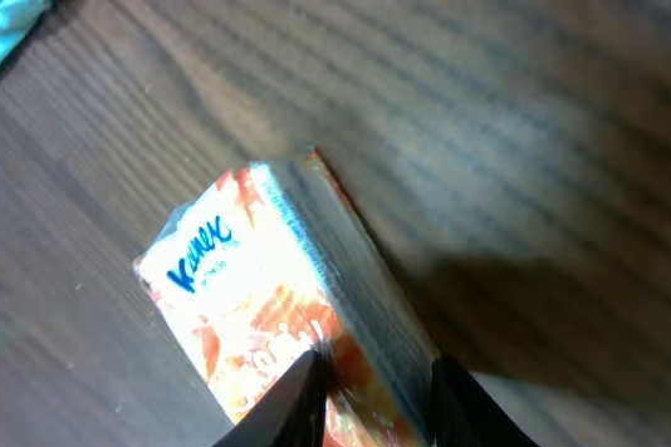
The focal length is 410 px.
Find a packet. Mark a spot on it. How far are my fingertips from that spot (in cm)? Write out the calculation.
Where the fingertips would meet: at (382, 373), depth ~ 9.5 cm
Packet: at (268, 283), depth ~ 9.1 cm
Forward = object depth - fingertip depth = 9.1 - 9.5 = -0.4 cm
Right of the fingertips ~ -2.5 cm
Down from the fingertips ~ -2.2 cm
Total distance = sqrt(forward**2 + right**2 + down**2) = sqrt((-0.4)**2 + (-2.5)**2 + (-2.2)**2) = 3.4 cm
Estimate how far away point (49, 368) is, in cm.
19.8
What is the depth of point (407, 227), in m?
0.097
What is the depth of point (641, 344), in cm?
8.3
